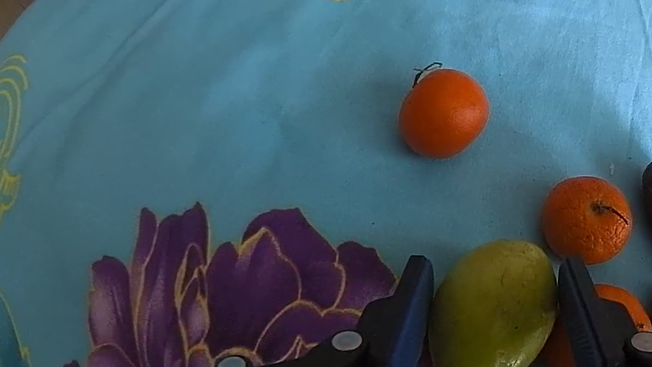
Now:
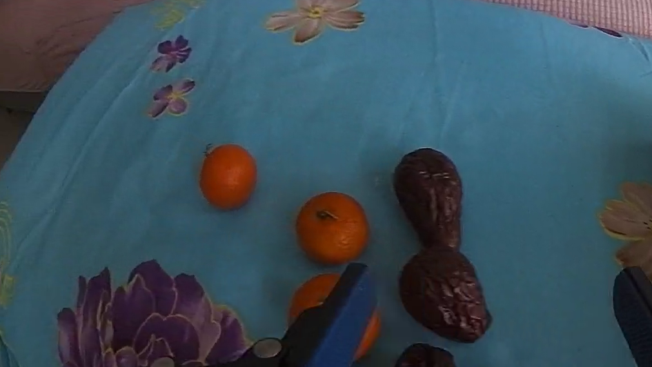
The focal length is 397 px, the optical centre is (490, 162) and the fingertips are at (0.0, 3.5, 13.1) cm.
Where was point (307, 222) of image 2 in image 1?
[576, 212]
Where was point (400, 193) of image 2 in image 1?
out of view
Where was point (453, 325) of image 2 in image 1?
out of view
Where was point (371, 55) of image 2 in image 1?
[587, 14]
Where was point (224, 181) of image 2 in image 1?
[455, 123]
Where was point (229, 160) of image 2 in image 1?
[461, 93]
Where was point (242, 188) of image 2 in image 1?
[470, 135]
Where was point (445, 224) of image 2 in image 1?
out of view
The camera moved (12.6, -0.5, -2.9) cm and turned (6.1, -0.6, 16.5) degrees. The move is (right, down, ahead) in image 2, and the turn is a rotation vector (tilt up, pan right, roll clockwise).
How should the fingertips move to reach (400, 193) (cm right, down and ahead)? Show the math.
In image 1: out of view, so can't triangulate
Depth ≈ 19.2 cm
Right of the camera = (x - centre x) × depth / focal length = (400 - 490) × 19.2 / 397 = -4.4 cm
Down from the camera = (y - centre y) × depth / focal length = (193 - 162) × 19.2 / 397 = 1.5 cm
Offset = (right, down, depth) - fingertips = (-4.4, 1.5, 19.2) - (0.0, 3.5, 13.1) = (-4.4, -2.0, 6.1) cm
Between the fingers? no
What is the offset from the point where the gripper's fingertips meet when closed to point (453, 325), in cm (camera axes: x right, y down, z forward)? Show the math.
In image 1: out of view, so can't triangulate
Depth ≈ 15.4 cm
Right of the camera ≈ -1.6 cm
Down from the camera ≈ 6.7 cm
Offset = (right, down, depth) - fingertips = (-1.6, 6.7, 15.4) - (0.0, 3.5, 13.1) = (-1.6, 3.2, 2.3) cm
Between the fingers? no
